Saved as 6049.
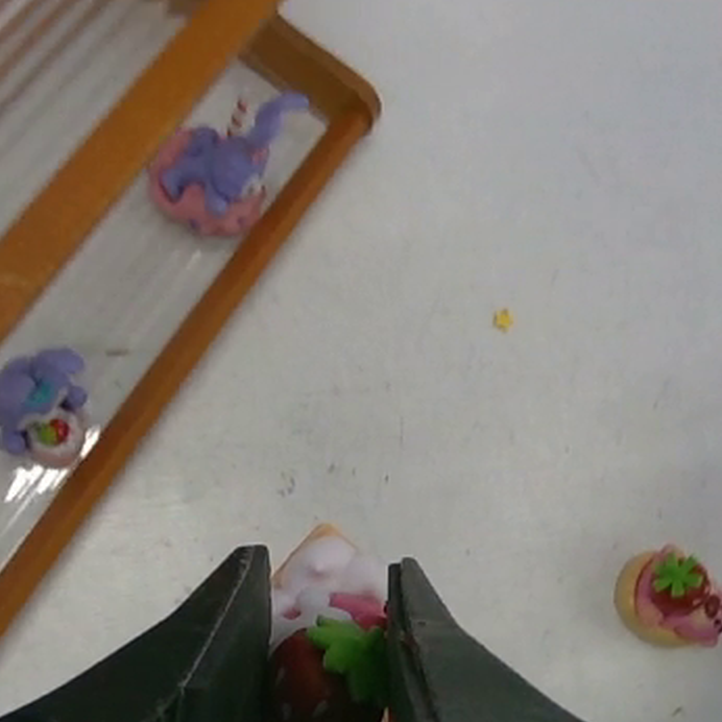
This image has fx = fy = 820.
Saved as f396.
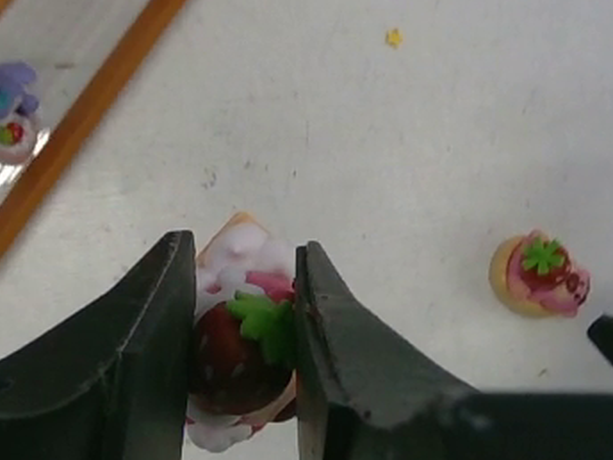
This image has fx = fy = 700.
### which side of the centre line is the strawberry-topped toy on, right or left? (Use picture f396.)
right

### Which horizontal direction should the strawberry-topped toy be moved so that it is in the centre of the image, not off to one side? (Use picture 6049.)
left

